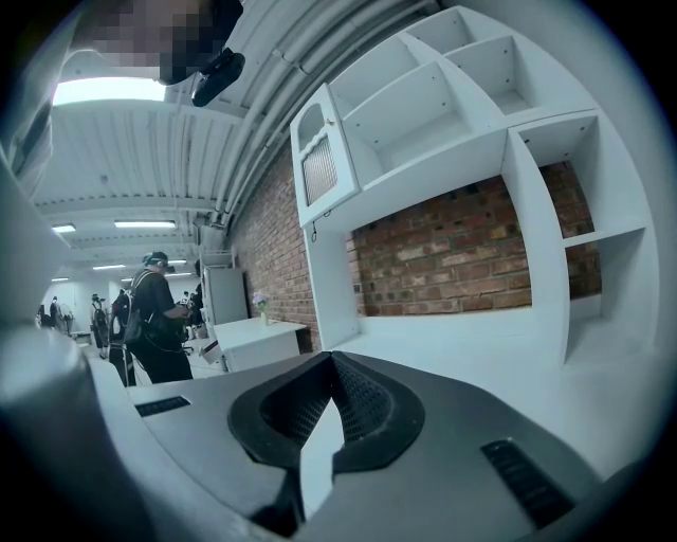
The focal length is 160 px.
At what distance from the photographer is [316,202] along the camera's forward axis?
533mm

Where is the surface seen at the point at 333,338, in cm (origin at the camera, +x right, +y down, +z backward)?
(-1.6, 26.9, -62.3)

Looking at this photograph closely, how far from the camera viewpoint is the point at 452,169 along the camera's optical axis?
1.090 ft

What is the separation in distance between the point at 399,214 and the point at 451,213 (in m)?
0.21

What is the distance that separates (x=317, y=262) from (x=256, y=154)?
5.243 ft

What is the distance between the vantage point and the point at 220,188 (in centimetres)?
163.4

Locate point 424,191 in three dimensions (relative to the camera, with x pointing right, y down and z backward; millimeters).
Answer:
(281, -263, -444)

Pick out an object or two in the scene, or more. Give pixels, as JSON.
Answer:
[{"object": "person", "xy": [159, 318]}]

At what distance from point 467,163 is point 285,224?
1291 mm

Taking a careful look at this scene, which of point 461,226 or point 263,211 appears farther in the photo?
point 263,211

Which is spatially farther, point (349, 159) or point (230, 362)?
point (230, 362)

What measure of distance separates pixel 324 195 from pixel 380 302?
0.53 m

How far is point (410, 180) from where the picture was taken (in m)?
0.38

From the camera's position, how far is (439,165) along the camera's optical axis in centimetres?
31.8

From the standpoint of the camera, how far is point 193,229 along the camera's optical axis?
2.77m

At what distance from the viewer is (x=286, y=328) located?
44.74 inches

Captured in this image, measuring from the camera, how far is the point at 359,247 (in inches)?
31.49

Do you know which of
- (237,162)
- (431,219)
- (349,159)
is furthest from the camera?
(237,162)
